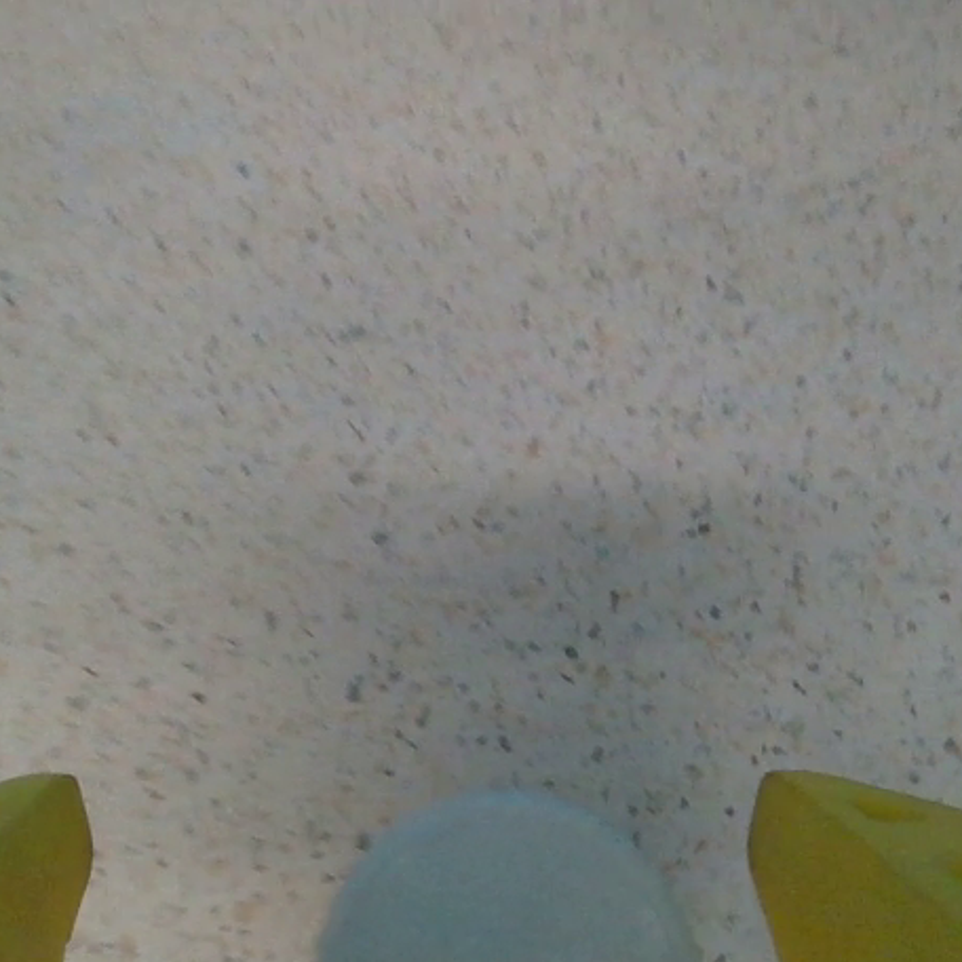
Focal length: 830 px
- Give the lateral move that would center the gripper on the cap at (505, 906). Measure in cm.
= right 0.9
